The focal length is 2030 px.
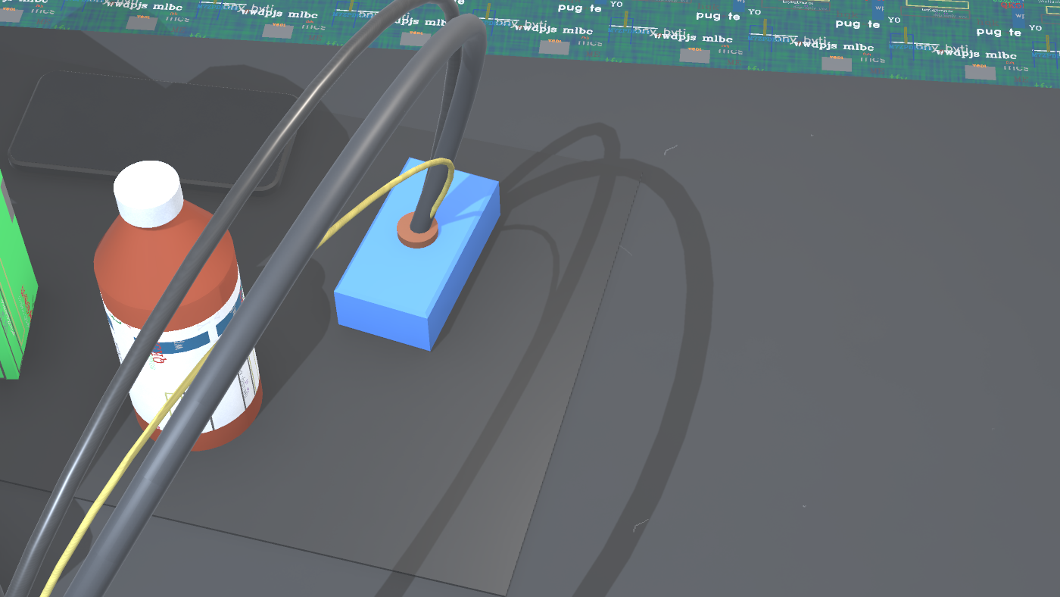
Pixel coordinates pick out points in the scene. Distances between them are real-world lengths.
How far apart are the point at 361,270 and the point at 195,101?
185 millimetres

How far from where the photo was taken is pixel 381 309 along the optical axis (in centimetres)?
106.2

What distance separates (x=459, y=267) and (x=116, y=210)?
207 millimetres

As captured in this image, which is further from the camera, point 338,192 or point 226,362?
point 338,192

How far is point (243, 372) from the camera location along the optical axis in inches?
40.06

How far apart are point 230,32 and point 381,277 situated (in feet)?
5.053

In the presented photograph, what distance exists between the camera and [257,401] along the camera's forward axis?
3.440ft

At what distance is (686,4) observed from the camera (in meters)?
2.562

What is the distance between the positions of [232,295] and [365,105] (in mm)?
249

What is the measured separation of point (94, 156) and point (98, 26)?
1452 millimetres

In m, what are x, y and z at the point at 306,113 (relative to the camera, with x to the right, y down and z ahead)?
(-0.087, -0.072, 0.790)

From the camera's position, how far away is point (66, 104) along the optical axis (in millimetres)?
1185

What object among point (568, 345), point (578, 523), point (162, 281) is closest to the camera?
point (162, 281)

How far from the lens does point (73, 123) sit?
1175 millimetres

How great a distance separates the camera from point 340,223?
84.3cm

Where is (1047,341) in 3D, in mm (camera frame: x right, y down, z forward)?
(274, 23, 1076)

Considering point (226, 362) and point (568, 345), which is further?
point (568, 345)

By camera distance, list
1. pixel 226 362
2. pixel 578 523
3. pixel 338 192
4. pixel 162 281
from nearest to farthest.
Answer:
pixel 226 362 → pixel 338 192 → pixel 162 281 → pixel 578 523

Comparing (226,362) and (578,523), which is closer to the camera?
(226,362)

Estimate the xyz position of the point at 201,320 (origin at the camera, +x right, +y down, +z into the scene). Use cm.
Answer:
(-15.6, 1.1, 96.4)

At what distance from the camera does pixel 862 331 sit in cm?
108.2

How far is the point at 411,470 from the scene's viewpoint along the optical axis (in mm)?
1029

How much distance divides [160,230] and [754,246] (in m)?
0.347
